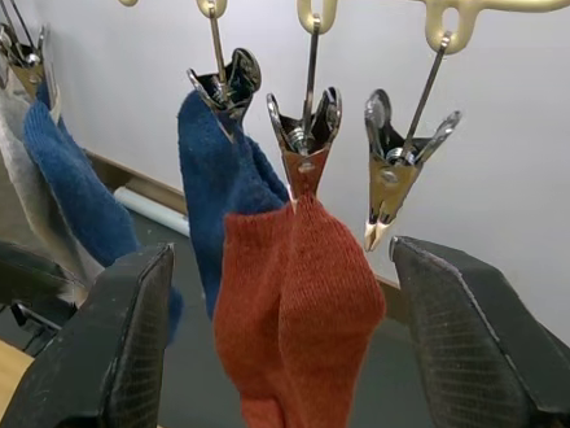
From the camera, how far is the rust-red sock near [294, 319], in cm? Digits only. 22.2
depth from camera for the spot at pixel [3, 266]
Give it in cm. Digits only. 18.8
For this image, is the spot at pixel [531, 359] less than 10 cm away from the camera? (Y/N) Y.
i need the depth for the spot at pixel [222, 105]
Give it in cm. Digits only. 21.7
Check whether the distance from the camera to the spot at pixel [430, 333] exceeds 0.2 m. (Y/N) N.
